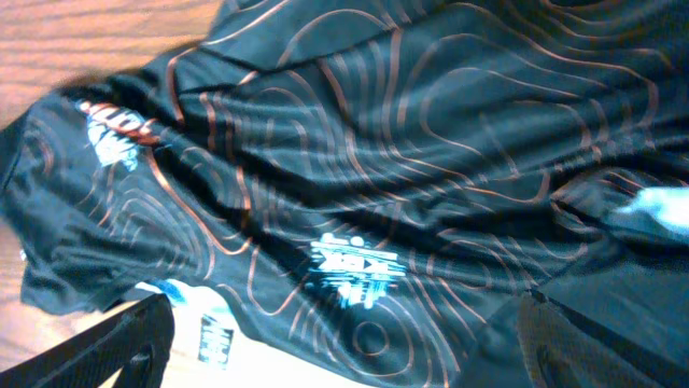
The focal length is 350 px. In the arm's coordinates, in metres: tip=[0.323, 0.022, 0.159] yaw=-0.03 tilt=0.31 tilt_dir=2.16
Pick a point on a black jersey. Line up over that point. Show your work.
Black jersey: at (367, 163)
Where the gripper would land: (384, 199)
Error right in the picture ≈ -0.013 m
Error up in the picture ≈ 0.027 m
Picture right, in the arm's axes = (cos(yaw), sin(yaw)) = (cos(-0.03), sin(-0.03)) = (1.000, -0.030)
Picture up, in the arm's axes = (-sin(yaw), cos(yaw)) = (0.030, 1.000)
Move = error right × picture right + error up × picture up = -0.013 × (1.000, -0.030) + 0.027 × (0.030, 1.000) = (-0.012, 0.027) m
Target = tip + move = (0.323, 0.022) + (-0.012, 0.027) = (0.311, 0.049) m
Distance to move = √((-0.012)² + 0.027²) = 0.030 m
Lined up before moving (within 0.02 m)? 0.030 ≥ 0.02, so no
